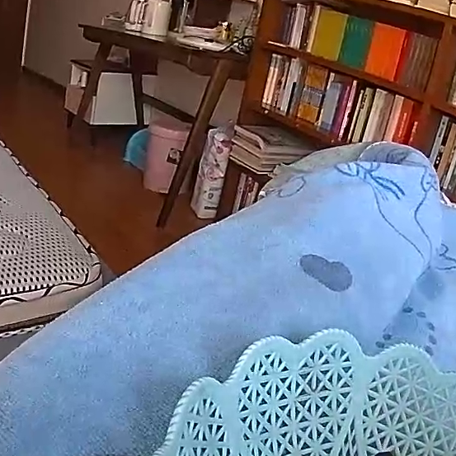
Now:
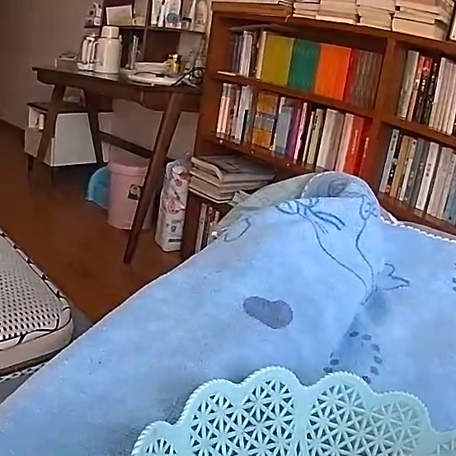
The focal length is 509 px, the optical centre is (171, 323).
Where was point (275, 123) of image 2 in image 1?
[322, 98]
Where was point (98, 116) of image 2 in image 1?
[142, 78]
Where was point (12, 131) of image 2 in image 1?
[53, 87]
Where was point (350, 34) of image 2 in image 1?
[407, 15]
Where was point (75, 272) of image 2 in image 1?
[107, 230]
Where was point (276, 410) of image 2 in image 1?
[334, 379]
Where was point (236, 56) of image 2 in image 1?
[287, 28]
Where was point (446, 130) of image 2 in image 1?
out of view
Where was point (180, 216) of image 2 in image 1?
[218, 184]
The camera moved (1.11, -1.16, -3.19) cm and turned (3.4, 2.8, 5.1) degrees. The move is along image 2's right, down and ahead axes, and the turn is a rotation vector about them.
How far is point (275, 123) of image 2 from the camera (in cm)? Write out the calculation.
Match in image 1: (322, 98)
Lens distortion: too large to triangulate
Depth ≈ 176.1 cm
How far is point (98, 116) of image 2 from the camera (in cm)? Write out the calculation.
Match in image 1: (142, 78)
Lens distortion: too large to triangulate
Depth ≈ 295.6 cm
